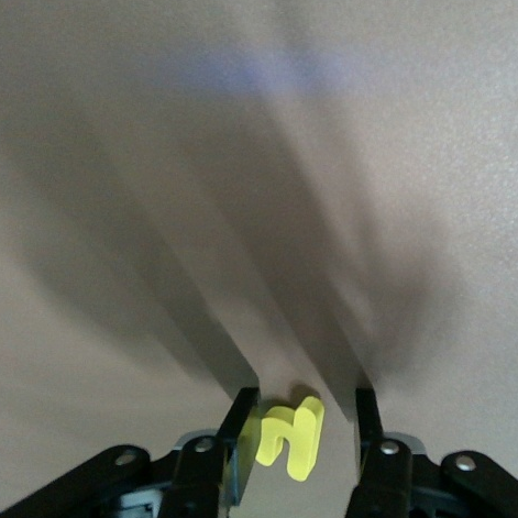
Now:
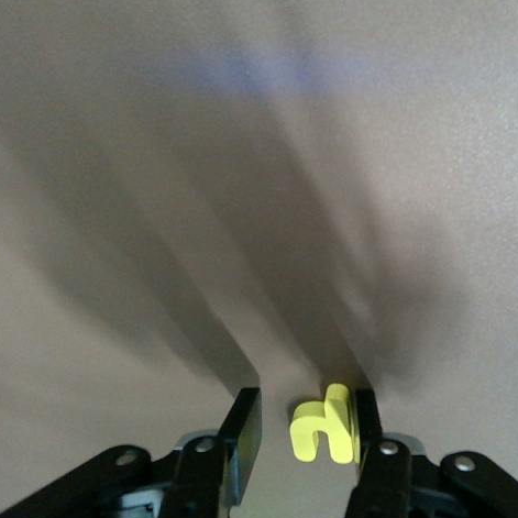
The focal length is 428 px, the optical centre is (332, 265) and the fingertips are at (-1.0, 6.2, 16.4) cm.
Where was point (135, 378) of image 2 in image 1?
[128, 379]
